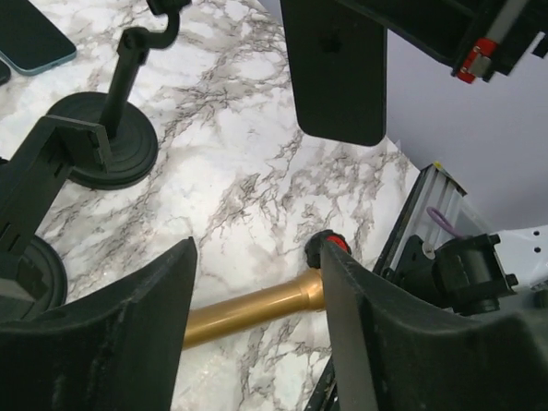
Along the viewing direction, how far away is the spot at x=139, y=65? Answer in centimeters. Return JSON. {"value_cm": 29.4}
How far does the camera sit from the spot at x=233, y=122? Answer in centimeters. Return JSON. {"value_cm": 49.2}
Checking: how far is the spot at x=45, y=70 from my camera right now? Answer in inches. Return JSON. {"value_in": 15.1}
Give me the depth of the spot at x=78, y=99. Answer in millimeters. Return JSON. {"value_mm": 380}
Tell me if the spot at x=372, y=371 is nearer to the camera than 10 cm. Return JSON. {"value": true}
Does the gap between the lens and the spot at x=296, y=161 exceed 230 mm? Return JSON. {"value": true}
